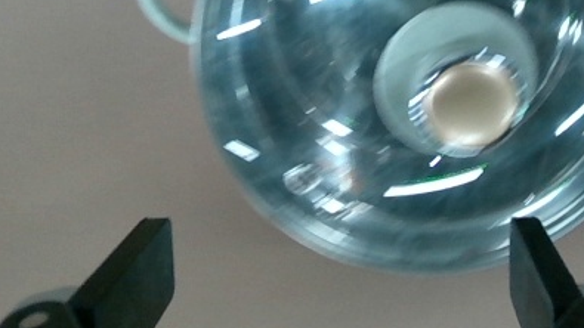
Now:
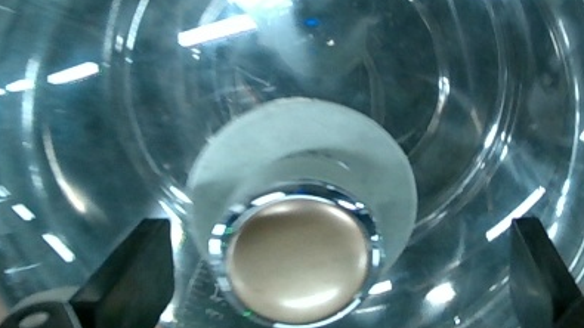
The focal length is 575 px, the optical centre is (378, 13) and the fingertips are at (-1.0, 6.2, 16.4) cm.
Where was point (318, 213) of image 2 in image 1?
[477, 74]
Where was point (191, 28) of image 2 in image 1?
out of view
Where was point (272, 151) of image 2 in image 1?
[436, 41]
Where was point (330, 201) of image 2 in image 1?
[484, 65]
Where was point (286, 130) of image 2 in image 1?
[443, 26]
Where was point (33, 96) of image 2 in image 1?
[239, 41]
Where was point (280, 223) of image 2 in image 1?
[455, 84]
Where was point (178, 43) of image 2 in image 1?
out of view
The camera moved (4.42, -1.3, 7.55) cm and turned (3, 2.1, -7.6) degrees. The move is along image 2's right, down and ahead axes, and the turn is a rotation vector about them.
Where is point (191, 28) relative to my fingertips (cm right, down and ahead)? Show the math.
Same point in image 1: out of view, so can't triangulate
Depth by eye ≈ 24.7 cm
Right of the camera = (x - centre x) · depth / focal length = (191 - 378) · 24.7 / 575 = -8.0 cm
Down from the camera = (y - centre y) · depth / focal length = (28 - 13) · 24.7 / 575 = 0.6 cm
Offset = (right, down, depth) - fingertips = (-8.0, 0.6, 24.7) - (-1.0, 6.2, 16.4) = (-7.0, -5.6, 8.3) cm
Would closing now pinch that exact spot? no
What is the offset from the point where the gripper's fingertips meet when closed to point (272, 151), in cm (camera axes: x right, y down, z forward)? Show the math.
Same point in image 1: (436, 41)
Lens distortion: small
Corrected for the turn = (436, 41) rotated by (-3, -2.1, 7.6) degrees = (409, 77)
Shift in x = 409 - 272 = 137 px
Pixels from centre = 409 - 378 = 31 px
Depth = (focal length · move right - pixels from centre · move ahead) / shift = (575 · 4.42 - 31 · 7.55) / 137 = (2541.5 - 234.05) / 137 = 2307.45 / 137 = 16.8 cm
Right of the camera = (x - centre x) · depth / focal length = (272 - 378) · 16.8 / 575 = -3.1 cm
Down from the camera = (y - centre y) · depth / focal length = (151 - 13) · 16.8 / 575 = 4.0 cm
Offset = (right, down, depth) - fingertips = (-3.1, 4.0, 16.8) - (-1.0, 6.2, 16.4) = (-2.1, -2.2, 0.4) cm
Would closing now pinch that exact spot? no
